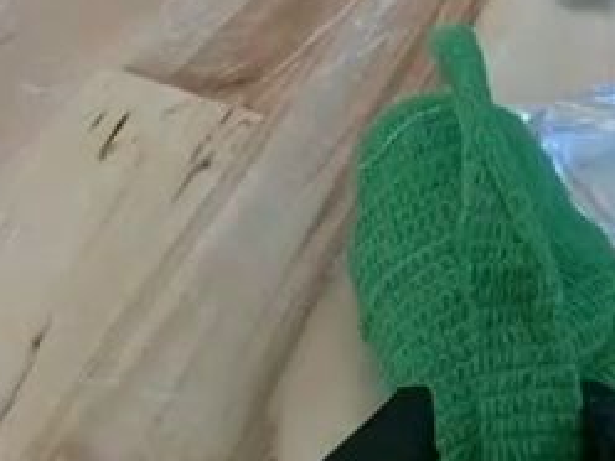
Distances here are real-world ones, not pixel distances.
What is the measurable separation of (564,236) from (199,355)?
0.07 metres

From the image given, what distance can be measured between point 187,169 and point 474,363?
0.325ft

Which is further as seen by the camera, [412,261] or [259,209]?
[259,209]

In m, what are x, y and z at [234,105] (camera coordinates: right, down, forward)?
(-0.017, -0.030, 0.200)

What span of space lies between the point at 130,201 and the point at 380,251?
7.6cm

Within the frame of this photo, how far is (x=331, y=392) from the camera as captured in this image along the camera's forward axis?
0.15 m

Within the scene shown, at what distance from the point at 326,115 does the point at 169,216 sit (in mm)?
47

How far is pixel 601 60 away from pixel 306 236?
99 millimetres

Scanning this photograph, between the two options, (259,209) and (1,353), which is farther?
(259,209)

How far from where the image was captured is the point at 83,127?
0.20 m

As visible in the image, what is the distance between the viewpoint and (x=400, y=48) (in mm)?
213

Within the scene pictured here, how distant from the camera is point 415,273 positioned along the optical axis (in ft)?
0.39

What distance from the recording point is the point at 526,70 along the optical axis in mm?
208

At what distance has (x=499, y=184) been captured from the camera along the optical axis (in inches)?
4.47

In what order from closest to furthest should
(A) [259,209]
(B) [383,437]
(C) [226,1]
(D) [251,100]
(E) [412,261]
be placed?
(B) [383,437] → (E) [412,261] → (A) [259,209] → (D) [251,100] → (C) [226,1]

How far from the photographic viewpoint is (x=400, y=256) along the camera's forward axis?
0.12 metres

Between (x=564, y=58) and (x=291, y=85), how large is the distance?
73 mm

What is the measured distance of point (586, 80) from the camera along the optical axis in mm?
205

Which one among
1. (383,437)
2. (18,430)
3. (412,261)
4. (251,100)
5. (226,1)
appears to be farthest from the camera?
(226,1)

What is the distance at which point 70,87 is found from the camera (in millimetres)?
204

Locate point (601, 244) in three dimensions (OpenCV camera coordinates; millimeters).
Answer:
(45, 2, 119)

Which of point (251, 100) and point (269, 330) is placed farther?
point (251, 100)

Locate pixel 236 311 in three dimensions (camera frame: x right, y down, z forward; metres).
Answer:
(-0.014, 0.016, 0.162)
